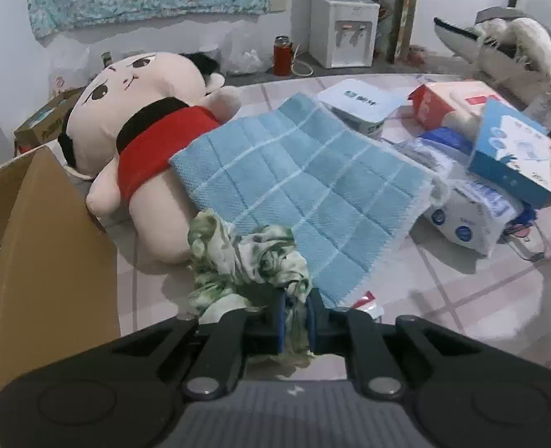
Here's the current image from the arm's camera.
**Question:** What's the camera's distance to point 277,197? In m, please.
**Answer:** about 0.191 m

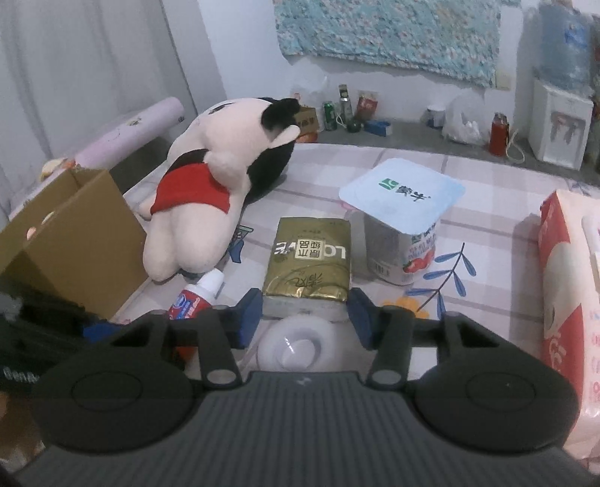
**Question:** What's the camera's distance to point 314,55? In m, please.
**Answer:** about 1.278 m

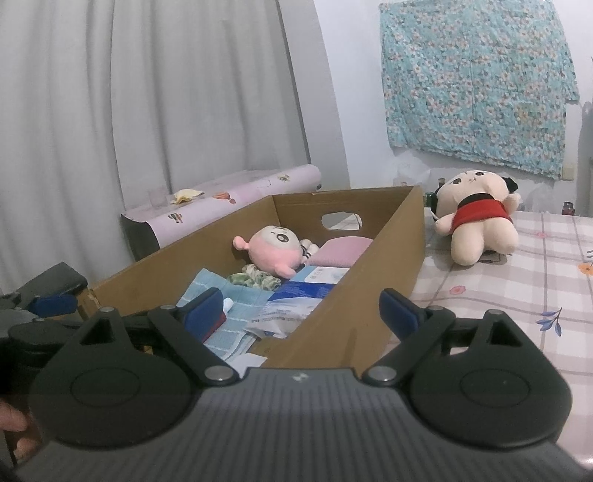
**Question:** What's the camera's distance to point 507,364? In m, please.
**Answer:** about 0.052 m

